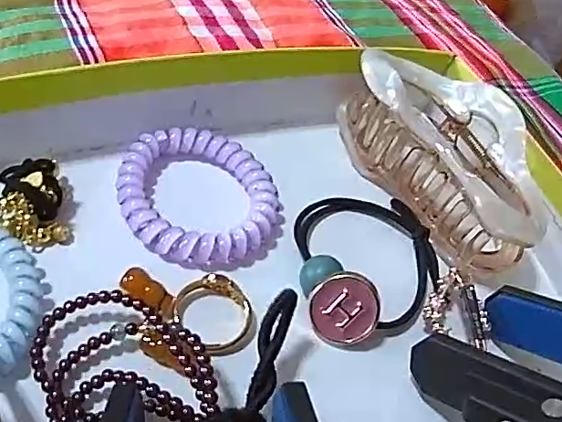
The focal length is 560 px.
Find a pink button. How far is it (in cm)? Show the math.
Pixel: (342, 305)
Endpoints: (338, 273), (350, 344)
Span in pixels = √((350 - 338)² + (344 - 273)²) = 72 px
Real span ≈ 2.0 cm
Depth = focal length · real span / span in pixels = 560 · 2.0 / 72 = 15.6 cm
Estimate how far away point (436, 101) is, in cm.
18.6
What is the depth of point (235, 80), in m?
0.18
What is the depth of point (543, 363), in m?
0.17
